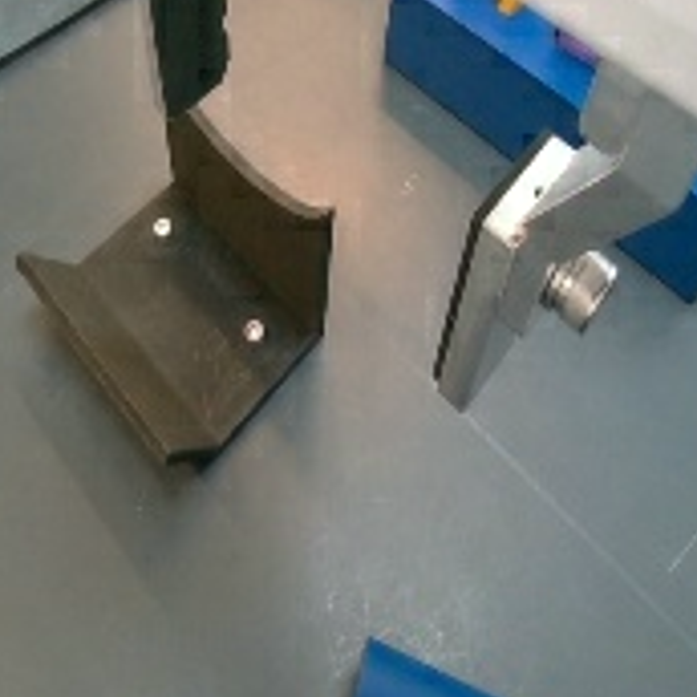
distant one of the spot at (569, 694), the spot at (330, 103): The spot at (330, 103)
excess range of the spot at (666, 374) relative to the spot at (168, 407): 61 mm
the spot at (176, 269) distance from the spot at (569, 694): 246 mm
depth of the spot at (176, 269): 344 mm
